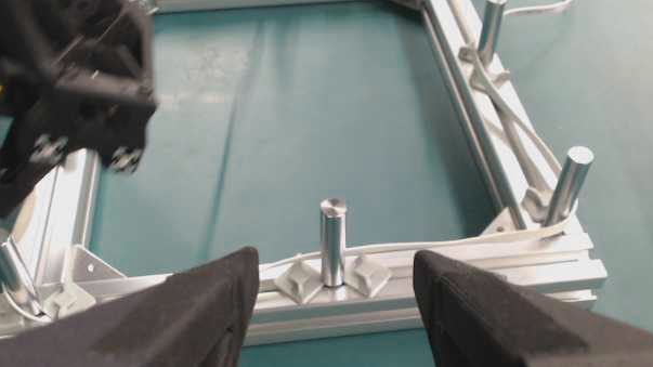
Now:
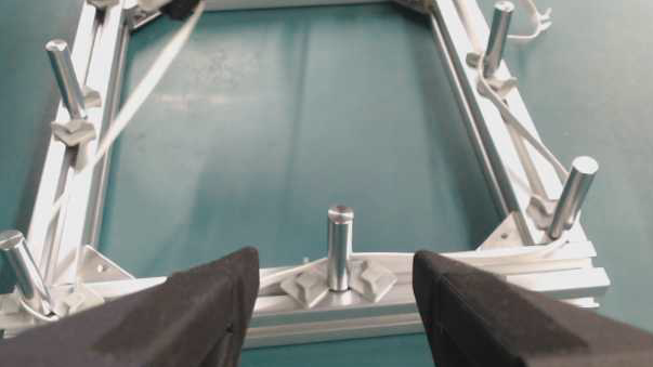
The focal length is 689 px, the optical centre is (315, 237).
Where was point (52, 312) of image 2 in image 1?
[42, 312]
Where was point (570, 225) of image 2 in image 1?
[566, 217]
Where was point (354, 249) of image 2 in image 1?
[348, 243]
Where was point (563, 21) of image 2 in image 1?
[556, 14]
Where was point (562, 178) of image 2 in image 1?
[555, 167]
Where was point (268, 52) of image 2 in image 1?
[259, 50]
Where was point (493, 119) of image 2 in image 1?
[487, 113]
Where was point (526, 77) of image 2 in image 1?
[520, 71]
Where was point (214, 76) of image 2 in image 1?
[206, 75]
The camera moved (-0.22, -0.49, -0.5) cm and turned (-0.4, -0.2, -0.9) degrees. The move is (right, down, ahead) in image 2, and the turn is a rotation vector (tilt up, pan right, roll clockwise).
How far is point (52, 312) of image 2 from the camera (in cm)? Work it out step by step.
Match in image 1: (42, 312)
Lens distortion: small
With the camera's turn undone = (42, 312) rotated by (0.4, 0.2, 0.9) degrees = (44, 303)
Shift in y = 303 - 312 = -9 px, too small to triangulate
Estimated depth ≈ 33.8 cm
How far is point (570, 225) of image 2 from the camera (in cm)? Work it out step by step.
Match in image 1: (566, 217)
Lens distortion: small
With the camera's turn undone = (566, 217) rotated by (0.4, 0.2, 0.9) degrees = (569, 216)
Shift in y = 216 - 225 = -9 px, too small to triangulate
Estimated depth ≈ 36.6 cm
